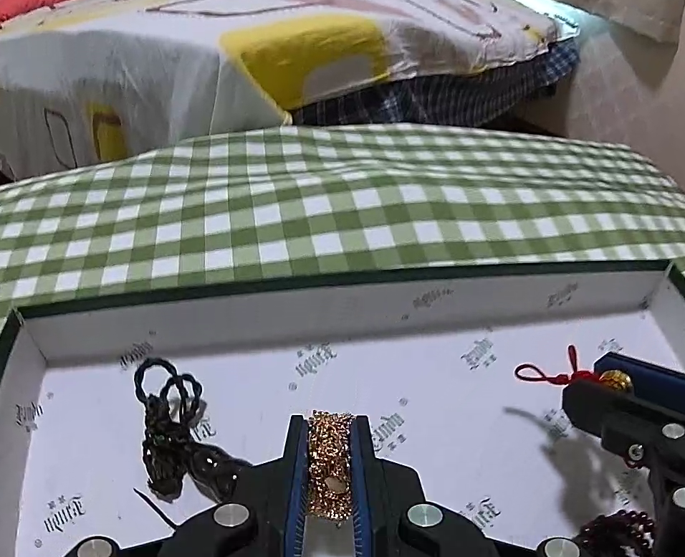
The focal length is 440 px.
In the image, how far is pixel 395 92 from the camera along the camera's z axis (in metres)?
0.51

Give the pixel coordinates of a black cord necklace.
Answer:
(168,424)

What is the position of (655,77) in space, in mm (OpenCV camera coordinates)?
(1094, -736, 1144)

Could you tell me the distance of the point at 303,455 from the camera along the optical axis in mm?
94

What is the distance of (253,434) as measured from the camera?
154 mm

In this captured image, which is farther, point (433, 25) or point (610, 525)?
point (433, 25)

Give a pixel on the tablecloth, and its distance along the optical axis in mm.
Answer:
(257, 211), 251 mm

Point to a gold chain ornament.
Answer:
[327, 469]

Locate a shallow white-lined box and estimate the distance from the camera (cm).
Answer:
(257, 325), 17.6 cm

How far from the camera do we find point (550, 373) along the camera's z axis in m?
0.18

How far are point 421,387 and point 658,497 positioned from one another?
10.6 centimetres

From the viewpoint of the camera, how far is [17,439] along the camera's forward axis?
130mm

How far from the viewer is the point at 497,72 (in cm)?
81.3

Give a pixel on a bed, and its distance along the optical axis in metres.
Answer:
[257,24], 0.386 metres

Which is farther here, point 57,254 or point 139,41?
point 139,41

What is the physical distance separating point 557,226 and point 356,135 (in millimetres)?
196

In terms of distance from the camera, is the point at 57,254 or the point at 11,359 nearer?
the point at 11,359

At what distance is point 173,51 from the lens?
1.160 ft

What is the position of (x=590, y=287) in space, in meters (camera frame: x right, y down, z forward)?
(0.126, 0.002, 0.200)

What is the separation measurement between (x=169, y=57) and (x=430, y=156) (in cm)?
26.0

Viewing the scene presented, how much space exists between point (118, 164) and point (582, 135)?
164.9cm

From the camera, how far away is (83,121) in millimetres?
499
